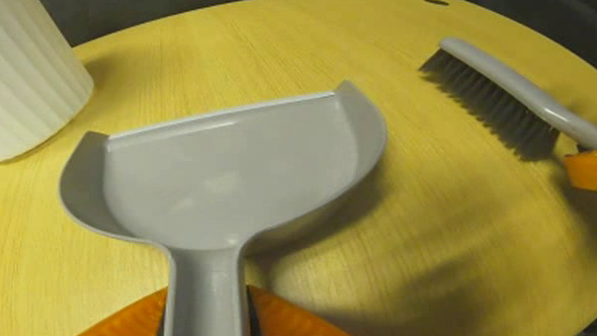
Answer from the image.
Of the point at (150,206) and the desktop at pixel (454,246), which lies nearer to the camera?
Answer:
the desktop at pixel (454,246)
